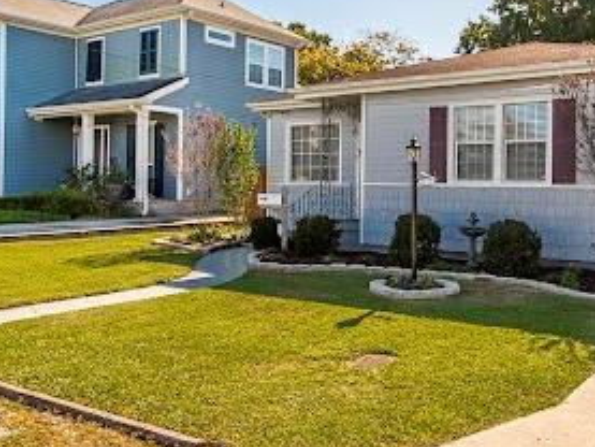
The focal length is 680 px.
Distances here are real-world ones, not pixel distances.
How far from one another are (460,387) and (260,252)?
794 cm

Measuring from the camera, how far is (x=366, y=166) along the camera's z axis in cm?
1271

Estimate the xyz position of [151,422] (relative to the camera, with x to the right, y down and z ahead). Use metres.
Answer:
(-0.97, 1.32, 4.65)

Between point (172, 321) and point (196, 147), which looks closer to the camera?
point (172, 321)

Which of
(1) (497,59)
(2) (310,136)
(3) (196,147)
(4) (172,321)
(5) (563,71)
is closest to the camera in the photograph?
(4) (172,321)

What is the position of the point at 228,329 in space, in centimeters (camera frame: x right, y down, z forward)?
(-72, 111, 722)

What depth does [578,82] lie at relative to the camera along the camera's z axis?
9.84 meters

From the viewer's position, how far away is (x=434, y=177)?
11704 mm

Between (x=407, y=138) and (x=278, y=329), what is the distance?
6073 mm

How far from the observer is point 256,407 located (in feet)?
16.0

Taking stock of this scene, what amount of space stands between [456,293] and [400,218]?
7.59ft

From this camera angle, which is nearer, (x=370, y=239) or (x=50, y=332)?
(x=50, y=332)

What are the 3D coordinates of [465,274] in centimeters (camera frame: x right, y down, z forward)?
(259, 76, 1043)

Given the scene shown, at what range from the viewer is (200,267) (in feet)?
39.0

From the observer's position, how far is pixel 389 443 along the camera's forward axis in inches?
166

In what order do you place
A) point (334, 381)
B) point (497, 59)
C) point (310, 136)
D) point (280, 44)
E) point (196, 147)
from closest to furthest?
point (334, 381)
point (497, 59)
point (310, 136)
point (196, 147)
point (280, 44)

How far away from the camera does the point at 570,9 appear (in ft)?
102

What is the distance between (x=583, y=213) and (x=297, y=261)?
4.74 meters

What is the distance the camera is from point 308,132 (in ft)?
46.4

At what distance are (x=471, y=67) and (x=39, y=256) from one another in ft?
28.2

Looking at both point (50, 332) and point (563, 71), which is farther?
point (563, 71)

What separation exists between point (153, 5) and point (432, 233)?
15.6 meters

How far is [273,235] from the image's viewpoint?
1340 centimetres
